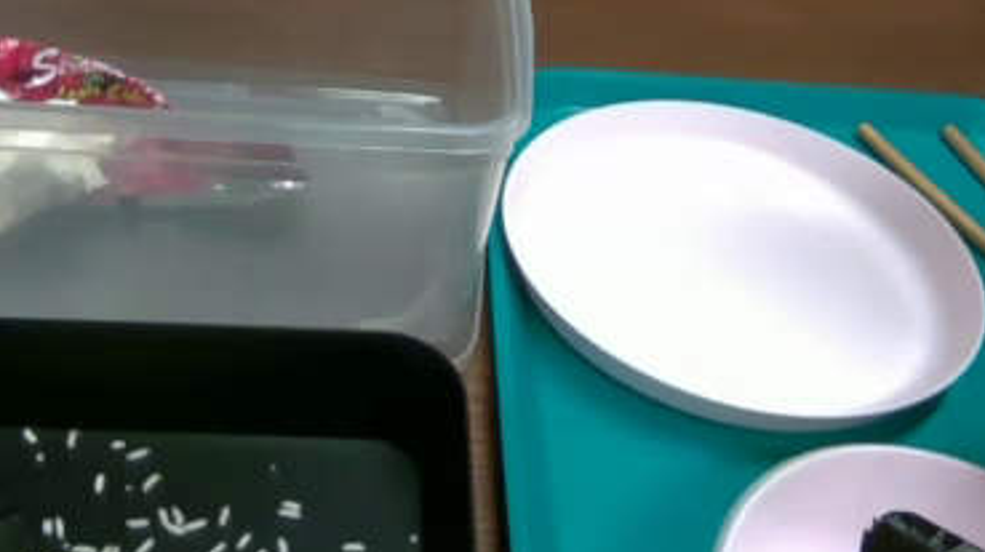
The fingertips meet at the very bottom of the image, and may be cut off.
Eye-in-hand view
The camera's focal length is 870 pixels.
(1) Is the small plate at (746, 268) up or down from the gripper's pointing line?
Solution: Down
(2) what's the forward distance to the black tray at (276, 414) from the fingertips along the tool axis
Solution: 147mm
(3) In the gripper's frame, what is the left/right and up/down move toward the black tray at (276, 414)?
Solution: 53mm to the left; 95mm down
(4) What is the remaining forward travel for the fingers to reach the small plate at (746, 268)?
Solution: 240mm
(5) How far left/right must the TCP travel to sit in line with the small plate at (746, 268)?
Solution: 120mm to the right
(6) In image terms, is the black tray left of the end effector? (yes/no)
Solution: Yes
